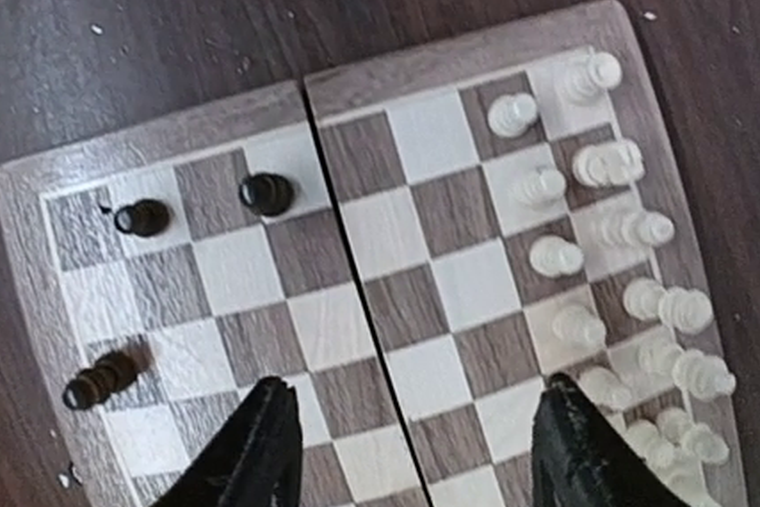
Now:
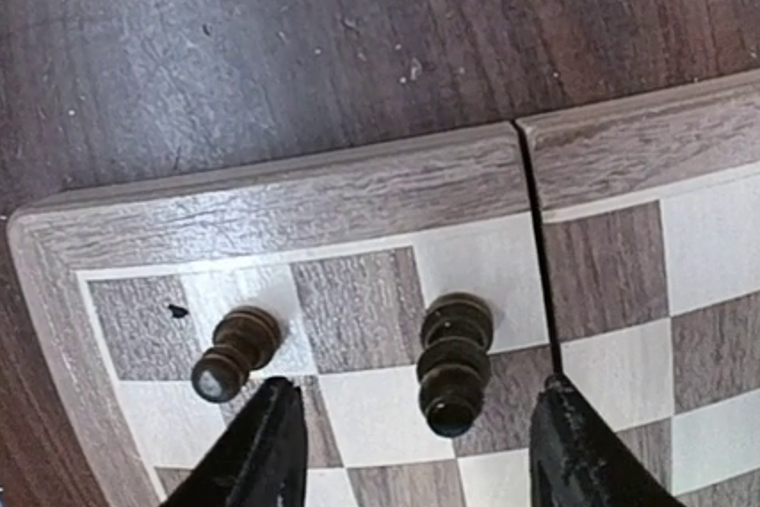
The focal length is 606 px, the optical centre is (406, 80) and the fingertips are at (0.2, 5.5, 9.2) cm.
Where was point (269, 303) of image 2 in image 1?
[161, 194]
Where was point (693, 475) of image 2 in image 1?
[462, 313]
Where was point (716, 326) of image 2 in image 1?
[444, 193]
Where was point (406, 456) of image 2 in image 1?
[253, 302]
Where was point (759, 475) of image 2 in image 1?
[520, 318]
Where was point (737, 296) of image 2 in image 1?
[453, 171]
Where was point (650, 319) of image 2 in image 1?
[395, 187]
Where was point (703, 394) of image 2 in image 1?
[448, 242]
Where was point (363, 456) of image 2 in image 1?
[224, 305]
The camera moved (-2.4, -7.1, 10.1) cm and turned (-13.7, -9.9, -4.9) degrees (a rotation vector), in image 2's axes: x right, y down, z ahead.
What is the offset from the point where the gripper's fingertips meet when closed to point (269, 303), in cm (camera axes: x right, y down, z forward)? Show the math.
Same point in image 1: (161, 194)
Lens distortion: significant, but it mostly cancels in the depth
Without the rotation = (161, 194) rotated by (13.7, 9.9, 4.9) degrees = (276, 30)
Parallax in y = 30 − 303 = -273 px
Pixels from centre = 30 − 80 = -50 px
Depth = (focal length × move down − pixels from centre × move ahead) ÷ parallax = (606 × (-7.1) − (-50) × 10.1) ÷ (-273) = (-4302.6 − (-505)) ÷ (-273) = -3797.6 ÷ (-273) = 13.9 cm
Right of the camera ≈ -3.3 cm
Down from the camera ≈ 5.5 cm
From the fingertips = (right, down, depth) − fingertips = (-3.3, 5.5, 13.9) − (0.2, 5.5, 9.2) = (-3.5, 0.0, 4.7) cm
If I closed now, would that point be between the fingertips? no
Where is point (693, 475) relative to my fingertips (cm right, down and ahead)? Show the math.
Same point in image 1: (462, 313)
Lens distortion: too large to triangulate
Depth ≈ 13.0 cm
Right of the camera ≈ 8.0 cm
Down from the camera ≈ 11.0 cm
From the fingertips = (right, down, depth) − fingertips = (8.0, 11.0, 13.0) − (0.2, 5.5, 9.2) = (7.8, 5.5, 3.8) cm
If I closed now, would that point be between the fingertips? no
